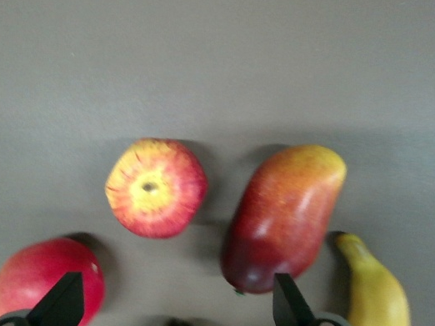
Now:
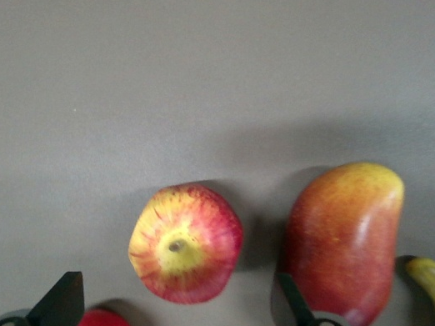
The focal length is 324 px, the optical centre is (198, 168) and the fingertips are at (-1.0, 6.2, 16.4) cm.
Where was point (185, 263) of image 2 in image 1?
[154, 202]
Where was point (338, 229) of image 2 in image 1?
[286, 195]
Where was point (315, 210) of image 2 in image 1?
[270, 177]
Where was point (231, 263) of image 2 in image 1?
[193, 208]
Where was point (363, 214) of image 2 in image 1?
[308, 186]
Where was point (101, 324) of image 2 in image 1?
[68, 249]
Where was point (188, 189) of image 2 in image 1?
[167, 141]
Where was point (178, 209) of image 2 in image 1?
[156, 155]
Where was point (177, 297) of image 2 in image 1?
[142, 230]
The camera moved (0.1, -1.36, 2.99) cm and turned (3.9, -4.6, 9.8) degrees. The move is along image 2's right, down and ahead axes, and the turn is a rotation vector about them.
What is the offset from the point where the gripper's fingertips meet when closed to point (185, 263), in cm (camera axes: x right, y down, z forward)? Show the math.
Match in image 1: (154, 202)
Lens distortion: small
Corrected for the turn = (154, 202) rotated by (-3.9, 4.6, -9.8) degrees = (188, 229)
Disparity in y = 229 - 263 = -34 px
Pixels from centre = 229 - 168 = 61 px
Depth = (focal length * move down - pixels from centre * move ahead) / disparity = (324 * (-1.36) - 61 * 2.99) / (-34) = (-440.64 - 182.39) / (-34) = -623.03 / (-34) = 18.3 cm
Right of the camera = (x - centre x) * depth / focal length = (185 - 198) * 18.3 / 324 = -0.7 cm
Down from the camera = (y - centre y) * depth / focal length = (263 - 168) * 18.3 / 324 = 5.4 cm
From the fingertips = (right, down, depth) - fingertips = (-0.7, 5.4, 18.3) - (-1.0, 6.2, 16.4) = (0.3, -0.8, 1.9) cm
Between the fingers? no
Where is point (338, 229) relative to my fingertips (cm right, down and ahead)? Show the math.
Match in image 1: (286, 195)
Lens distortion: small
Corrected for the turn = (286, 195) rotated by (-3.9, 4.6, -9.8) degrees = (321, 200)
Disparity in y = 200 - 229 = -29 px
Pixels from centre = 200 - 168 = 32 px
Depth = (focal length * move down - pixels from centre * move ahead) / disparity = (324 * (-1.36) - 32 * 2.99) / (-29) = (-440.64 - 95.68) / (-29) = -536.32 / (-29) = 18.5 cm
Right of the camera = (x - centre x) * depth / focal length = (338 - 198) * 18.5 / 324 = 8.0 cm
Down from the camera = (y - centre y) * depth / focal length = (229 - 168) * 18.5 / 324 = 3.5 cm
From the fingertips = (right, down, depth) - fingertips = (8.0, 3.5, 18.5) - (-1.0, 6.2, 16.4) = (9.0, -2.7, 2.1) cm
Between the fingers? no
